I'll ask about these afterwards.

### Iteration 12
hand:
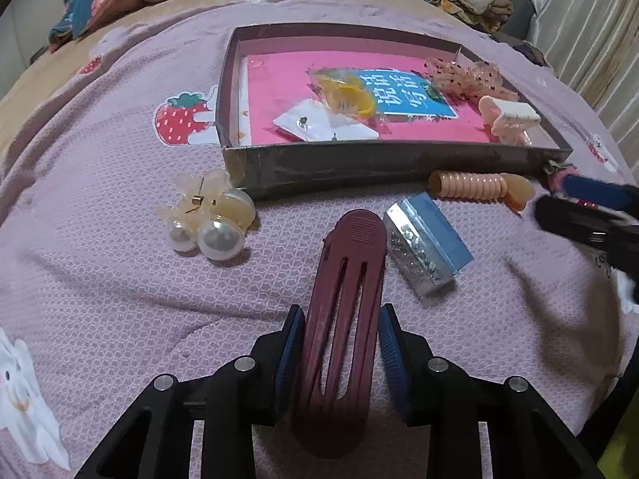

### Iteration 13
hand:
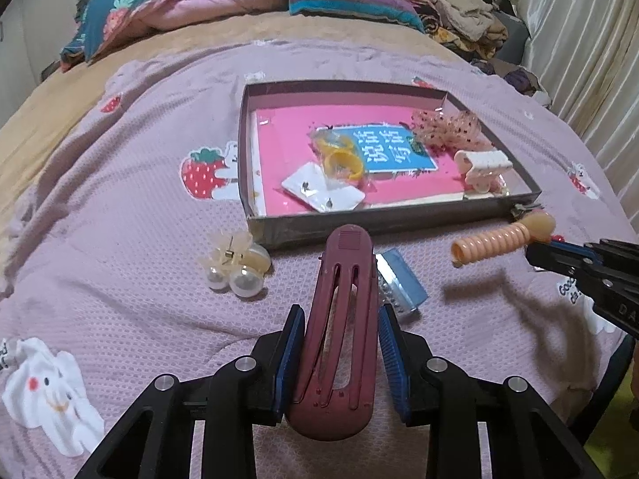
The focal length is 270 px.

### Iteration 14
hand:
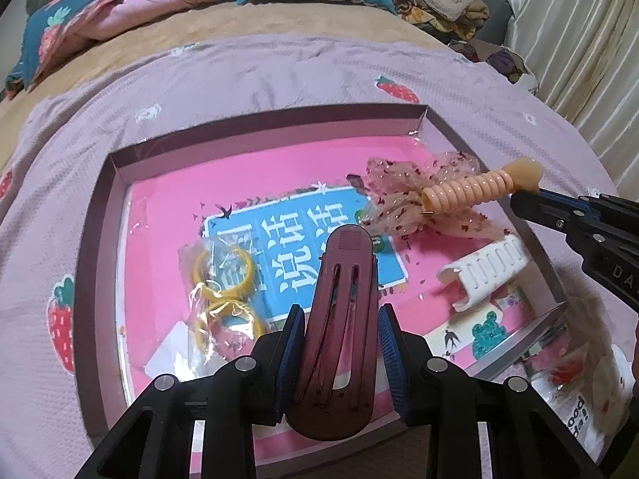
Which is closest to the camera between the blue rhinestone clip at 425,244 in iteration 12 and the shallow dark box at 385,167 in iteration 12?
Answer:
the blue rhinestone clip
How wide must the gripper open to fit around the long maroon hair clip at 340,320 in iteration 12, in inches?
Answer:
1.1 inches
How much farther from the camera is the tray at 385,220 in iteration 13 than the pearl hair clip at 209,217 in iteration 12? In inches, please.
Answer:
3.4 inches
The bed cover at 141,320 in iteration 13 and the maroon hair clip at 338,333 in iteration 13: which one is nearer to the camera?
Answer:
the maroon hair clip
